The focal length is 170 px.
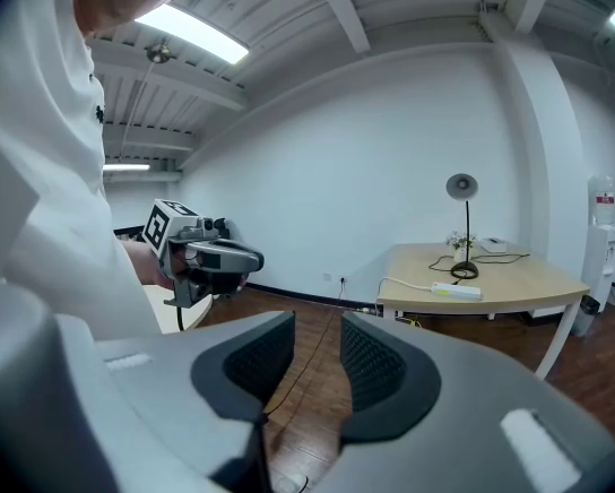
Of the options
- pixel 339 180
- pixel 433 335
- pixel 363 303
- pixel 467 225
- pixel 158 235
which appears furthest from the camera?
pixel 363 303

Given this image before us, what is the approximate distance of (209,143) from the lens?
2607mm

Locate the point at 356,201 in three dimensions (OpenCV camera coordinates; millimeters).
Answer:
(471, -425, 1557)

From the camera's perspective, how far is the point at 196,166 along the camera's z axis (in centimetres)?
310.4

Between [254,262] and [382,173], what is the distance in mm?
1529

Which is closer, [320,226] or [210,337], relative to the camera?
[210,337]

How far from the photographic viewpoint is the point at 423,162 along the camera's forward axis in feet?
3.78

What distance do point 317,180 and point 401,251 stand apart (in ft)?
3.62

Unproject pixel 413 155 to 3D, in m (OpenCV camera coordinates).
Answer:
(0.901, -0.764, 1.180)

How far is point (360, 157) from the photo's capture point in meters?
1.43

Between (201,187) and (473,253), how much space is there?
4.16 meters

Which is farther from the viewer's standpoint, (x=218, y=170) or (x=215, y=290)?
(x=218, y=170)

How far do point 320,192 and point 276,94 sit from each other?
1427 millimetres

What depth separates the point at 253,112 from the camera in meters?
1.94

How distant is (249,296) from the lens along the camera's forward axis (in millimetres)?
2528

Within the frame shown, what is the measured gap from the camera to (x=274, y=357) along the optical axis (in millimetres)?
93

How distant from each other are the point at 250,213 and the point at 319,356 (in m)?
2.00

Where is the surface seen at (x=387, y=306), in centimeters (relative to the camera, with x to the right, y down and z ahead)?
(32.6, 25.6, 65.4)

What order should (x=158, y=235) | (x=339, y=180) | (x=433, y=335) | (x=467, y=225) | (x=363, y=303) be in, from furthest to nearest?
(x=363, y=303) → (x=339, y=180) → (x=467, y=225) → (x=158, y=235) → (x=433, y=335)

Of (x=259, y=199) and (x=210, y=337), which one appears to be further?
(x=259, y=199)

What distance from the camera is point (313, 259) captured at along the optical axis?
1994 millimetres

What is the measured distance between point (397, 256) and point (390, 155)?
0.89 metres

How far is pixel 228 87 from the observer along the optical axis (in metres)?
1.63
